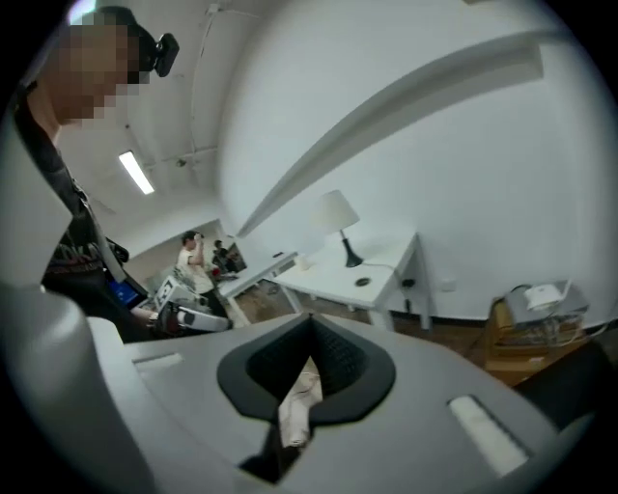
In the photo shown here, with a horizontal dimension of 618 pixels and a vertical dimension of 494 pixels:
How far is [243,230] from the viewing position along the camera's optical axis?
2936mm

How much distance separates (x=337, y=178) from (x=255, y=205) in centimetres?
124.9

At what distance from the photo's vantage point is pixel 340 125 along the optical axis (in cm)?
65.6

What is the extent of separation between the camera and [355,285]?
1.689 ft

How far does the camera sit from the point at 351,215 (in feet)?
1.971

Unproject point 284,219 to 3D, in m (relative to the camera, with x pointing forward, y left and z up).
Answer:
(1.692, 0.324, 0.279)

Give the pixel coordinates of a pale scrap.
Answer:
(297,405)

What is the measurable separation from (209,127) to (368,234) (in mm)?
2806

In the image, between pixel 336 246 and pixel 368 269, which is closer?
pixel 368 269

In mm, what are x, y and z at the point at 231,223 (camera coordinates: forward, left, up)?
(3362, 2019, 493)

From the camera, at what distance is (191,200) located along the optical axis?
3.043 m

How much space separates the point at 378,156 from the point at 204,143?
288.7 cm

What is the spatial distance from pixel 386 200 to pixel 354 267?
444 millimetres

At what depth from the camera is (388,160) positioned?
0.657 metres

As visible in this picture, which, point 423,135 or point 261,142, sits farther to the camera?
point 261,142

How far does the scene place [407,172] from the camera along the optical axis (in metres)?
0.619

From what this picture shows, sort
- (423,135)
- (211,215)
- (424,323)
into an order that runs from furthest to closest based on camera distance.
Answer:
(211,215) > (424,323) > (423,135)

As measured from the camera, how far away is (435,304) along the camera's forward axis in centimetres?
75.4
